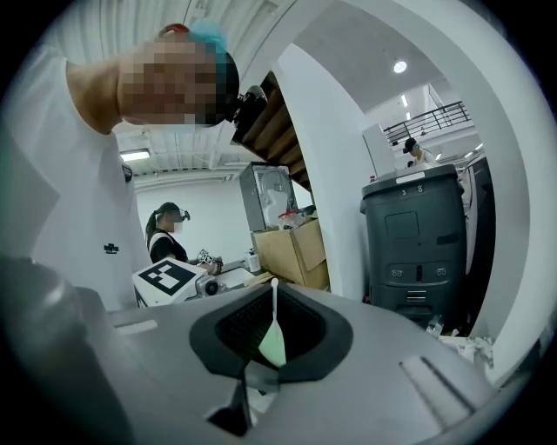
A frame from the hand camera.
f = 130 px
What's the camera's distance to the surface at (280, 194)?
Approximately 1.62 m.
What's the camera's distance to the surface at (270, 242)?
Approximately 0.95 m.
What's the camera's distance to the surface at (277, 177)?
Approximately 1.63 m.
